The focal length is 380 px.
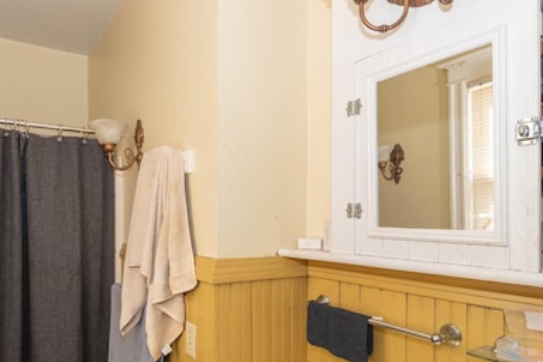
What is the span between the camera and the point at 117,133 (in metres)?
1.75

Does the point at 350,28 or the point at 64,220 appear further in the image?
the point at 64,220

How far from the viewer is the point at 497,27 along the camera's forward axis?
93 centimetres

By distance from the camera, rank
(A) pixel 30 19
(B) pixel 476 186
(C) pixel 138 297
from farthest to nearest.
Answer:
(A) pixel 30 19 > (C) pixel 138 297 > (B) pixel 476 186

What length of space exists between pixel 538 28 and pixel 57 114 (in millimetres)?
2562

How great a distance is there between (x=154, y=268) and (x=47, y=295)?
75 centimetres

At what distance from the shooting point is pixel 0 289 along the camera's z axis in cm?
158

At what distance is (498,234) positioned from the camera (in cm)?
88

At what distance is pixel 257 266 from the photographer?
125 cm

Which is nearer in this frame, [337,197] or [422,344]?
[422,344]

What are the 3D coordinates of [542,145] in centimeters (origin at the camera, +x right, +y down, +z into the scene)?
(55, -7, 84)

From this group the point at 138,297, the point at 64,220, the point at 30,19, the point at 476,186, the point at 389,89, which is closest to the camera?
the point at 476,186

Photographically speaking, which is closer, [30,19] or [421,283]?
[421,283]

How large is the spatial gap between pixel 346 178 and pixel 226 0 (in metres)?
0.68

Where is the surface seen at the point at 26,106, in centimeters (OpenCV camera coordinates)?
(-158, -47, 240)

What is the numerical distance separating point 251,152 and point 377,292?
1.96ft

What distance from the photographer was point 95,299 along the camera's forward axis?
5.88 ft

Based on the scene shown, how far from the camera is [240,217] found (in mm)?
1250

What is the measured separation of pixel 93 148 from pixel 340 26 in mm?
1290

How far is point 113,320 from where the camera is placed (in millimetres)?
1645

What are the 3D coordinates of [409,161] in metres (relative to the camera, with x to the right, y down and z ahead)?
(0.39, -0.05, 1.12)

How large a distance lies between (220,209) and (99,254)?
3.25 ft

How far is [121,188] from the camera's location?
194 centimetres
